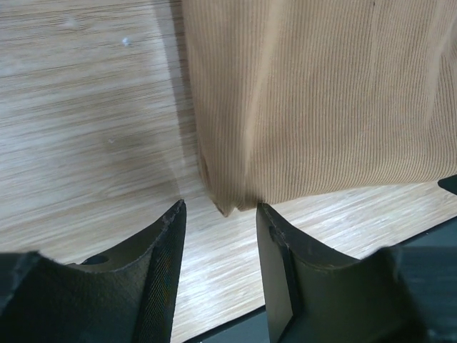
Looking down the gripper's axis, how far ahead of the tips is the ribbed cloth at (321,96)?
A. 4 cm
B. 6 cm
=> A. 4 cm
Tell me which way, left or right, the TCP should go for the ribbed cloth.
A. right
B. left
=> A. right
